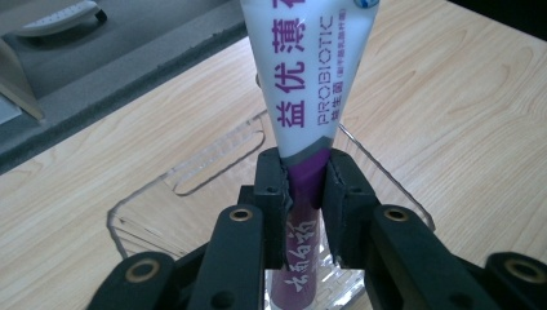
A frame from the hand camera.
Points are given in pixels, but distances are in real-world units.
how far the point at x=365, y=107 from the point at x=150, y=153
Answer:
8.6 inches
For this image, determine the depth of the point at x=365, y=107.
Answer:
11.0 inches
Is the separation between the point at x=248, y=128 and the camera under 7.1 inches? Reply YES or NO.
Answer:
YES
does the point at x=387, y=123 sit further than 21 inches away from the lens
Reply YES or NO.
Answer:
NO
